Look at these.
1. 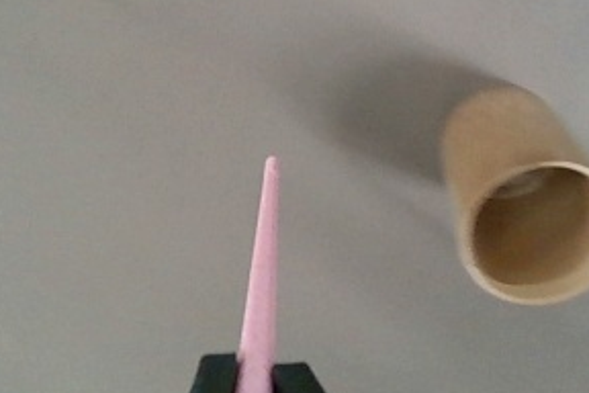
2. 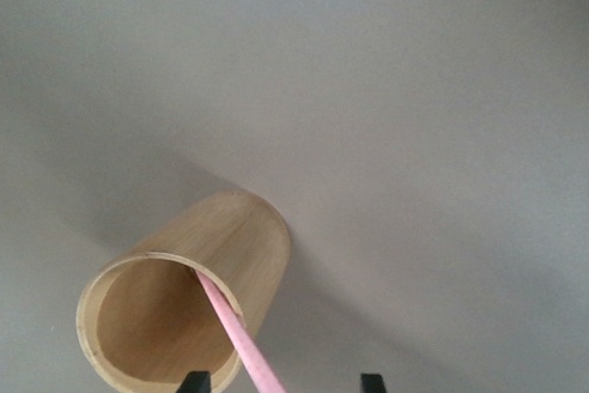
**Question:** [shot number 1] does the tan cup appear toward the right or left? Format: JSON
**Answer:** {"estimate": "right"}

